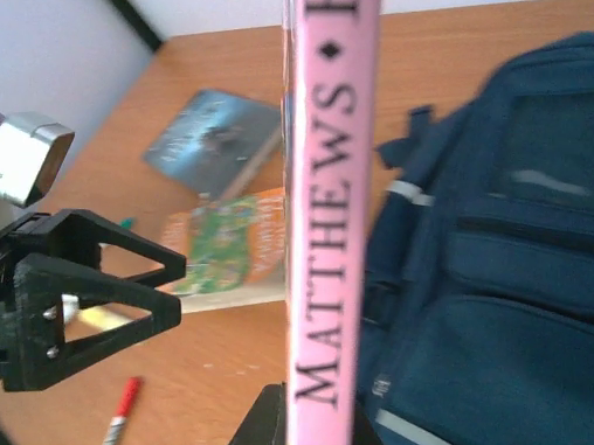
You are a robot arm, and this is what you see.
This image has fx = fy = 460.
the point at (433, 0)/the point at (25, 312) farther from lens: The point at (433, 0)
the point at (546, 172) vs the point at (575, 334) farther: The point at (546, 172)
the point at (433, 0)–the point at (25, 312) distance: 57.5 cm
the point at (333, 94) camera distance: 4.6 cm
